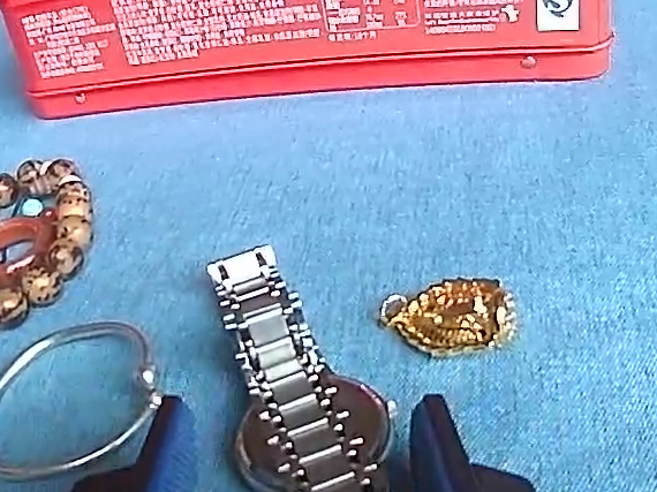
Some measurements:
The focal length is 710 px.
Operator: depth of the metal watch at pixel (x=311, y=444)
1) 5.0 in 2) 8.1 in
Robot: 1) 5.0 in
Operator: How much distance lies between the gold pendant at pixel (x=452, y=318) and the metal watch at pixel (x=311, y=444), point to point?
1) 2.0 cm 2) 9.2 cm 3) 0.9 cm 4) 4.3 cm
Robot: 4) 4.3 cm
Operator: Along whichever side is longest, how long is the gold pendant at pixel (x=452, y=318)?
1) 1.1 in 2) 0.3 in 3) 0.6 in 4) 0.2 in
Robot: 1) 1.1 in
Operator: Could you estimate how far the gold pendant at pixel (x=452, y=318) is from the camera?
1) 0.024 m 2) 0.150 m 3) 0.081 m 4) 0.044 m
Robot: 2) 0.150 m
